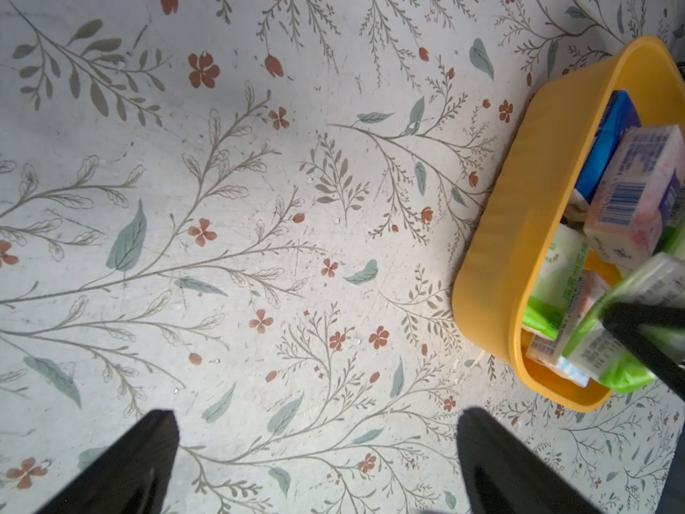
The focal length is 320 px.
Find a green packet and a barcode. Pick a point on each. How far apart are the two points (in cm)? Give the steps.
Green packet: pixel (568, 252), depth: about 21.5 cm
Barcode: pixel (618, 211), depth: about 19.9 cm
Gap in the image plane: about 3.1 cm
Depth gap = 21.5 - 19.9 = 1.6 cm
Total distance = sqrt(gap in the image plane^2 + depth gap^2) = sqrt(3.1^2 + 1.6^2) = 3.5 cm
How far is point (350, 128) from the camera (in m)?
0.204
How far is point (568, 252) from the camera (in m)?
0.215
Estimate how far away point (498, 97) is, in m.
0.253
